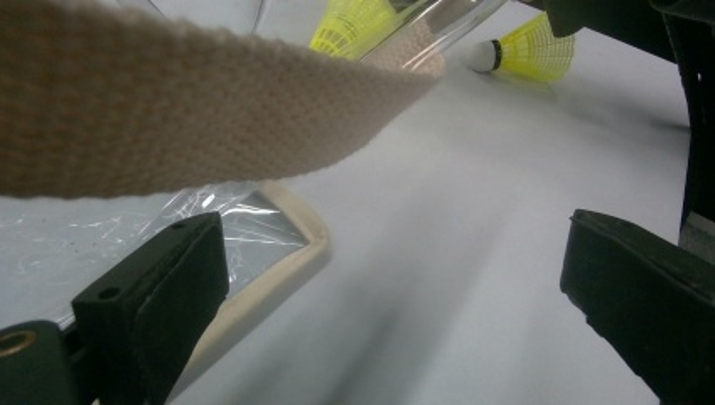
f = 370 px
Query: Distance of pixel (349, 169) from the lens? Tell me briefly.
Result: 0.213 m.
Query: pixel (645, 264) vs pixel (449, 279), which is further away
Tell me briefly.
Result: Pixel (449, 279) sits farther back.
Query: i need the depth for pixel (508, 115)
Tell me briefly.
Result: Estimated at 0.292 m.
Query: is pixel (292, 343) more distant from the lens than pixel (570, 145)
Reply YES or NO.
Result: NO.
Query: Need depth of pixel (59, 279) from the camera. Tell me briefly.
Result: It's roughly 0.136 m from the lens.
